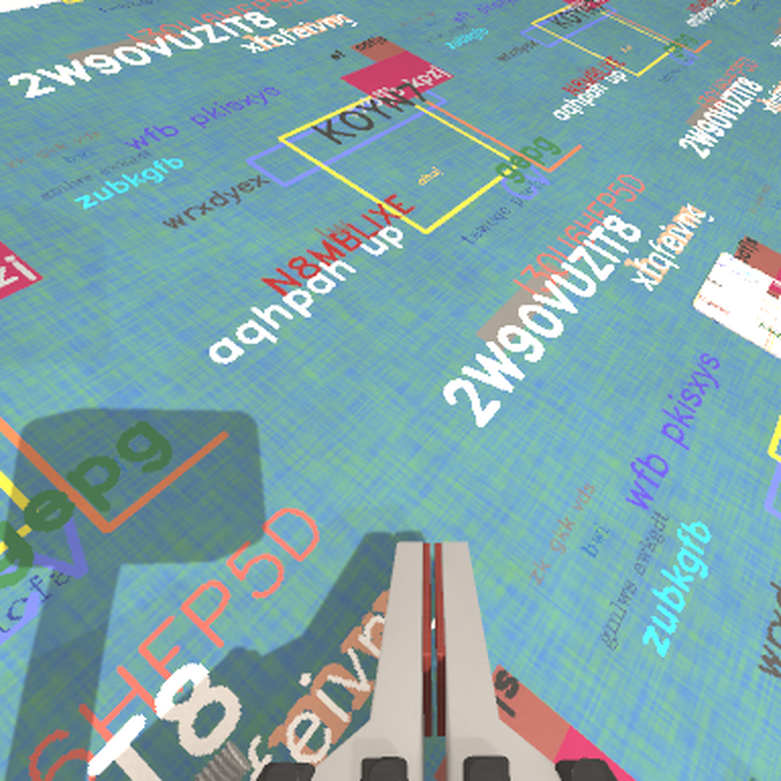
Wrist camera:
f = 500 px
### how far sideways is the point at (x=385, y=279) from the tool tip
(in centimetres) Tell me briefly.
Around 1.9cm to the left.

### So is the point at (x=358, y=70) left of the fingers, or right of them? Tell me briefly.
Confirmed: left.

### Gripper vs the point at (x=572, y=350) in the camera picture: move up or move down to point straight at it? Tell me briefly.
Up.

